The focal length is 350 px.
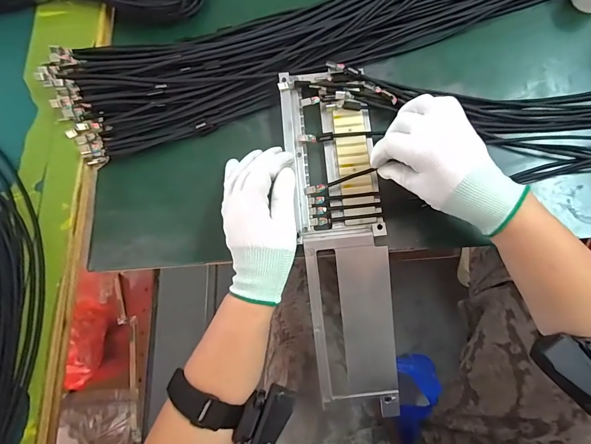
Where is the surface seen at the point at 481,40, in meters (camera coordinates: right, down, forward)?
(0.230, -0.223, 0.410)

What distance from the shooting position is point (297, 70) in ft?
1.363

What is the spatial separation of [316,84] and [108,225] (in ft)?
0.931

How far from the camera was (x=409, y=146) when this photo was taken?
305 millimetres

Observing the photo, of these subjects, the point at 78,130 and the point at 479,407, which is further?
the point at 78,130

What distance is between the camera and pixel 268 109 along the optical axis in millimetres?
422

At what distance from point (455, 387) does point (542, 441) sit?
108 mm

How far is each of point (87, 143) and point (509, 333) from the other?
0.514 m

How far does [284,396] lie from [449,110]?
305 millimetres

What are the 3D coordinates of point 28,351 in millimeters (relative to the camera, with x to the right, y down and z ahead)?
(-261, 127, 377)

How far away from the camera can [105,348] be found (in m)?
0.721

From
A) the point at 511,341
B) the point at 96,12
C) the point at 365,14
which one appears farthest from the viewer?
the point at 96,12

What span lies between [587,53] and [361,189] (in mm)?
329

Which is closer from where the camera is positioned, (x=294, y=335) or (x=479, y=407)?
(x=479, y=407)

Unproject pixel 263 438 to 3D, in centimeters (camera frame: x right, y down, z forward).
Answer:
(-2.8, 19.3, 31.8)

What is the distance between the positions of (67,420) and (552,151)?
2.888 ft

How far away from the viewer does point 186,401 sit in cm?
31.9

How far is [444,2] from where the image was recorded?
1.364ft

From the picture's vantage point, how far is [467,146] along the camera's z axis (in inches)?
11.98

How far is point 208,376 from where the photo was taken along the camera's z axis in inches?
12.54

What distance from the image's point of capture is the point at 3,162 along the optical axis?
1.413 ft

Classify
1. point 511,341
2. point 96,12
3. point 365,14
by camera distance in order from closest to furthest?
1. point 511,341
2. point 365,14
3. point 96,12

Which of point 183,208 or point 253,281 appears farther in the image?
point 183,208
